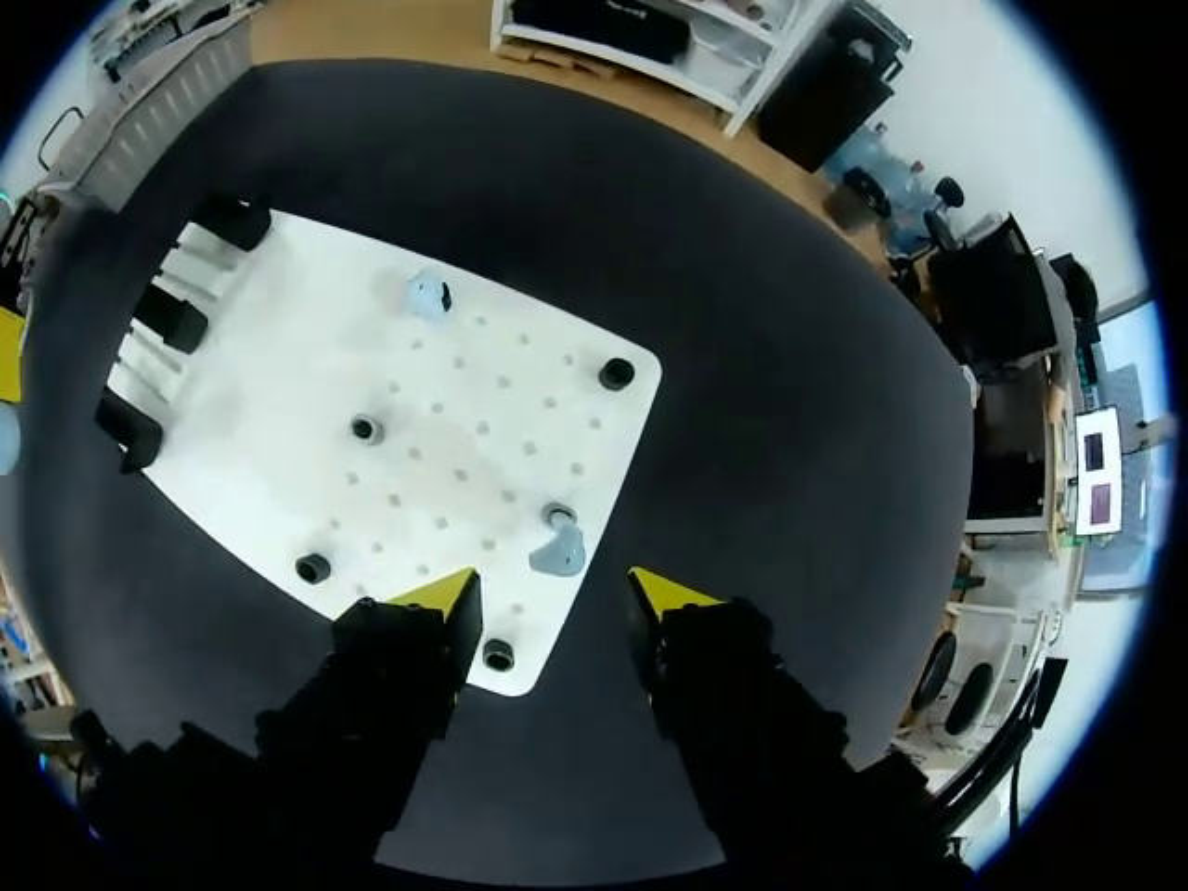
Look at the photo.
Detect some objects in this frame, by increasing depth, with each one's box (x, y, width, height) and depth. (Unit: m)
- light blue plastic part: [529, 505, 58, 72]; 0.116 m
- light blue plastic part: [407, 273, 44, 48]; 0.122 m
- black cylindrical cap: [295, 553, 35, 32]; 0.123 m
- black cylindrical cap: [483, 639, 31, 33]; 0.128 m
- white perforated board: [110, 213, 551, 483]; 0.130 m
- black cylindrical cap: [351, 414, 33, 32]; 0.135 m
- black cylindrical cap: [598, 358, 37, 34]; 0.152 m

